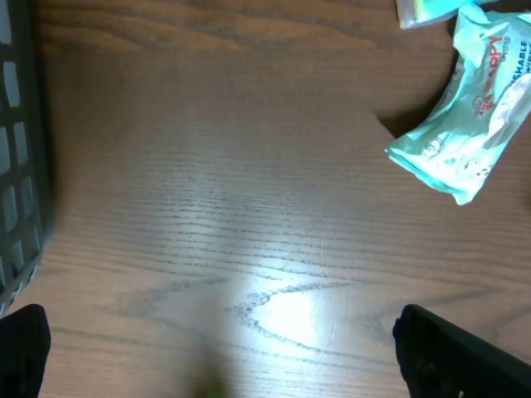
| Aim at the teal wipes packet seen at x=511, y=45 image vertical direction | up |
| camera depth of the teal wipes packet seen at x=511, y=45 | 20cm |
| required lateral move for the teal wipes packet seen at x=511, y=45 | right |
